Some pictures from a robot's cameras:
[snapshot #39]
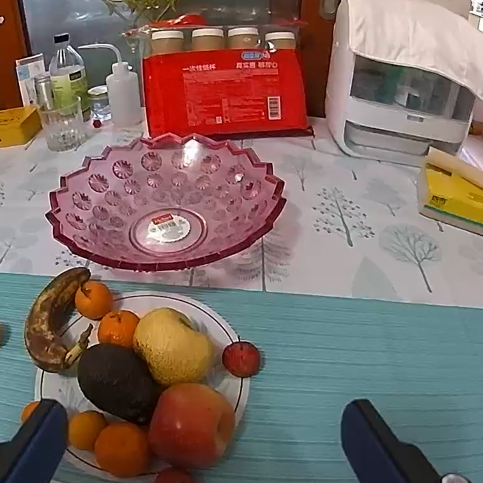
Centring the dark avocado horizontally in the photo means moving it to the right.
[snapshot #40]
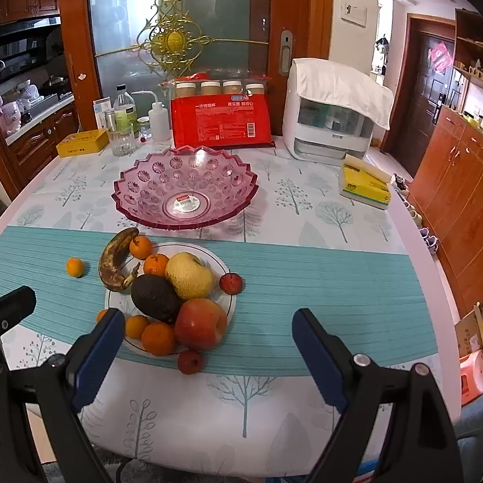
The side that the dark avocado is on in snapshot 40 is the left.
